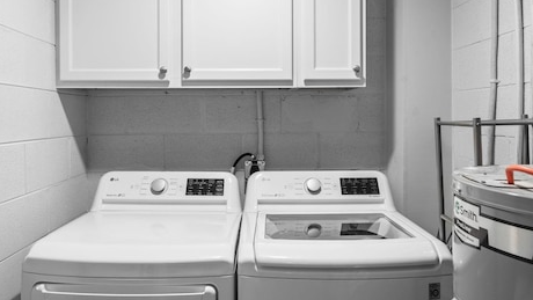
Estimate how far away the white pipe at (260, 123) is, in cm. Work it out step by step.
Edges: (259, 89), (260, 164)
Actual size ≈ 40.3 cm
Size in the image = √((260 - 259)² + (164 - 89)²) = 75 px
Focal length ≈ 440 px
Distance from the camera = focal length × actual size / size in the image = 440 × 40.3 / 75 = 236.4 cm
